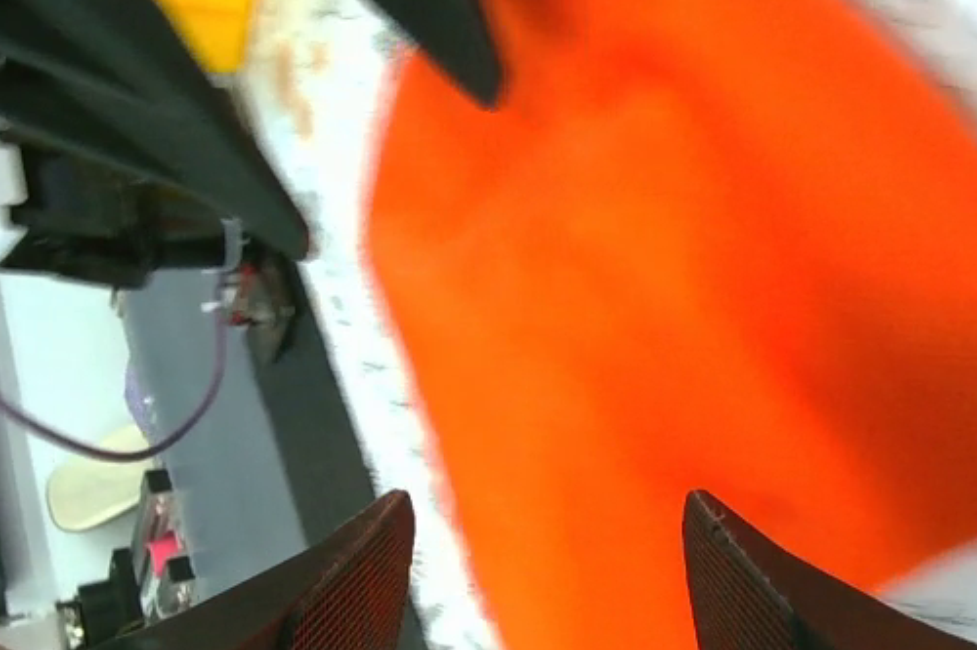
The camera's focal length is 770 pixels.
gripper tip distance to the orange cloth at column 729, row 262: 8.0 cm
